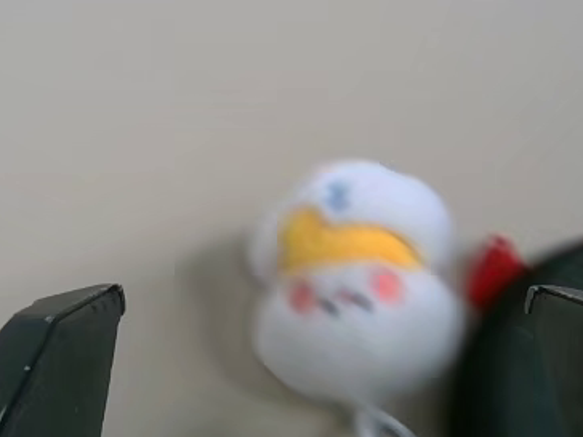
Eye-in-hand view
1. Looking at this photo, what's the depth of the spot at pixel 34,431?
67mm
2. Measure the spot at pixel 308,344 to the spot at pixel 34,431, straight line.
97mm
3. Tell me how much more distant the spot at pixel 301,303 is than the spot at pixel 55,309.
80mm
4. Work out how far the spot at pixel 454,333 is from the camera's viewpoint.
169mm
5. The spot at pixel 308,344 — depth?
158mm
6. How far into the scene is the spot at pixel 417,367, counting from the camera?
158mm
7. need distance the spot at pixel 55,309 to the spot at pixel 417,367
102mm
